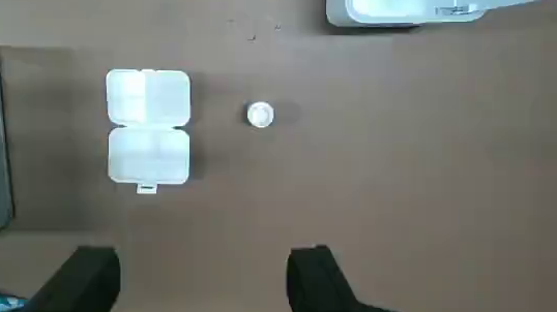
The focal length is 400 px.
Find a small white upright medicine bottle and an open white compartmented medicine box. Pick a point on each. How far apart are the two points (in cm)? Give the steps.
Small white upright medicine bottle: at (261, 115), depth ≈ 50.7 cm
Open white compartmented medicine box: at (149, 126), depth ≈ 54.1 cm
Gap across the image ≈ 14.9 cm
Depth gap = 54.1 - 50.7 = 3.4 cm
Distance = √(gap across the image² + depth gap²) = √(14.9² + 3.4²) = 15.3 cm
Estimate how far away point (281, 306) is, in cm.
60.2
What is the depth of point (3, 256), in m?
0.597
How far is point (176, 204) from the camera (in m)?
0.576
